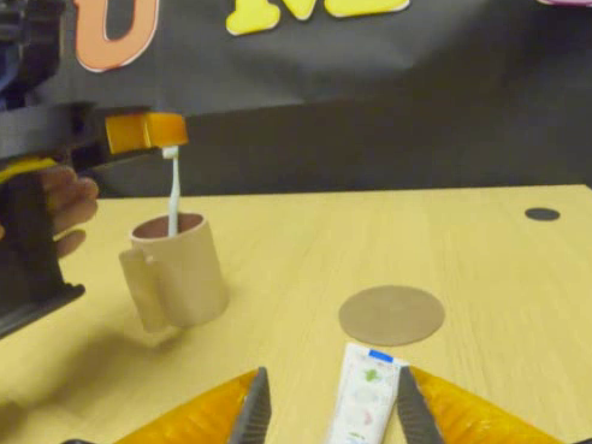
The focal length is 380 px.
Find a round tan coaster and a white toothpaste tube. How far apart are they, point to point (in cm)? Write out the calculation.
Round tan coaster: at (391, 315), depth ~ 32.0 cm
White toothpaste tube: at (370, 370), depth ~ 22.9 cm
Offset across the image ~ 2.9 cm
Depth offset = 32.0 - 22.9 = 9.1 cm
Total distance = sqrt(offset across the image**2 + depth offset**2) = sqrt(2.9**2 + 9.1**2) = 9.6 cm
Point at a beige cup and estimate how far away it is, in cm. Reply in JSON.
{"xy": [172, 270], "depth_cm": 30.2}
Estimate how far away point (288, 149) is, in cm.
70.1
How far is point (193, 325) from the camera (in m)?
0.323
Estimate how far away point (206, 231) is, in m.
0.327
